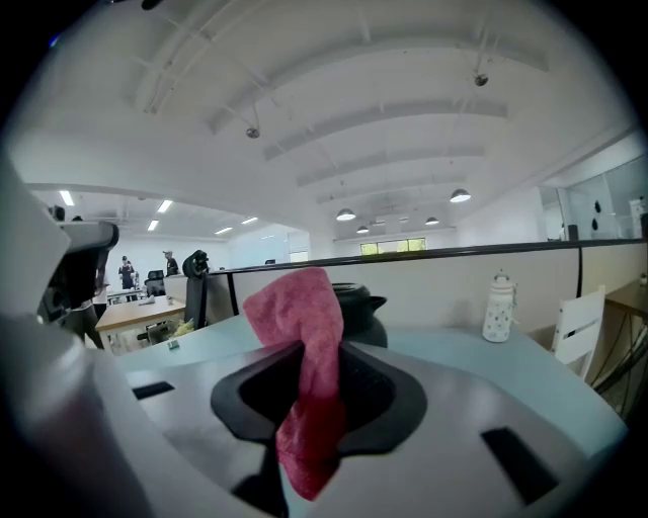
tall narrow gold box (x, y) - Tall narrow gold box not visible.
